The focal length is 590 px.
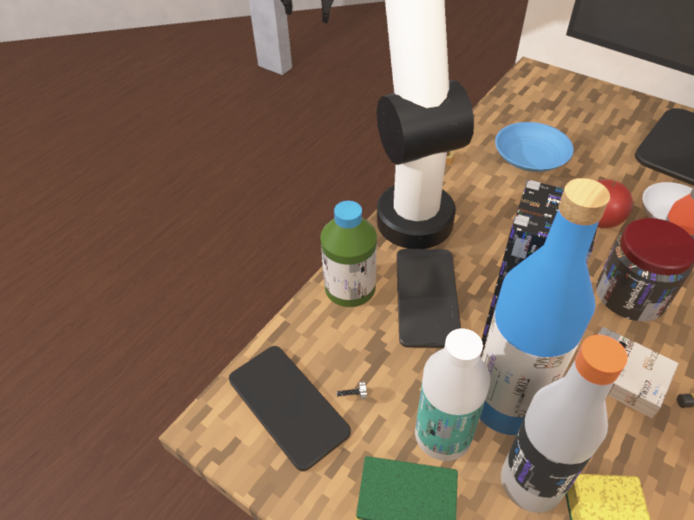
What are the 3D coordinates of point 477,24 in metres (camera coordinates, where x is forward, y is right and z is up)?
(2.563, 0.568, 1.025)

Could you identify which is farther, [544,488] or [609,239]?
[609,239]

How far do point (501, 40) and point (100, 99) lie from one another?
1636 mm

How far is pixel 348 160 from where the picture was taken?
1.969 meters

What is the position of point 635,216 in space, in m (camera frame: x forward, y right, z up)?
(0.813, 0.398, 0.060)

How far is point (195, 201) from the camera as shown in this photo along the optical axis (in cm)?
185.2

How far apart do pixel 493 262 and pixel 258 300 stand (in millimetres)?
934

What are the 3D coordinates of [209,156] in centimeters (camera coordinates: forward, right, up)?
(200.0, -46.7, 35.2)

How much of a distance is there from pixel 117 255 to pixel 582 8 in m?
1.362

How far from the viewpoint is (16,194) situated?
6.210 feet

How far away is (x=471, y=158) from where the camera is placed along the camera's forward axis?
0.904 meters

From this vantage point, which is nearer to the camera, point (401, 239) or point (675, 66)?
point (401, 239)

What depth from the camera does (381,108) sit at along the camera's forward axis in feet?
2.247

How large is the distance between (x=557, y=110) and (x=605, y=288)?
40.3 centimetres

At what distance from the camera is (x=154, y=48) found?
8.155 feet

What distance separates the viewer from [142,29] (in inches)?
102.28

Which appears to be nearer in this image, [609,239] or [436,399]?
[436,399]

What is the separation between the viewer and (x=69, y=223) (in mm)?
1800

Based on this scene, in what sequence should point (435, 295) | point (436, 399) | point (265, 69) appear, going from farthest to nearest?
point (265, 69) → point (435, 295) → point (436, 399)

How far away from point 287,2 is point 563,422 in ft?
2.657

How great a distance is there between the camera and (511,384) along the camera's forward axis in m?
0.539

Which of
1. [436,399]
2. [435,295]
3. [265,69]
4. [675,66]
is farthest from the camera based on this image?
[265,69]

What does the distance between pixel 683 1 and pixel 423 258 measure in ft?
1.619
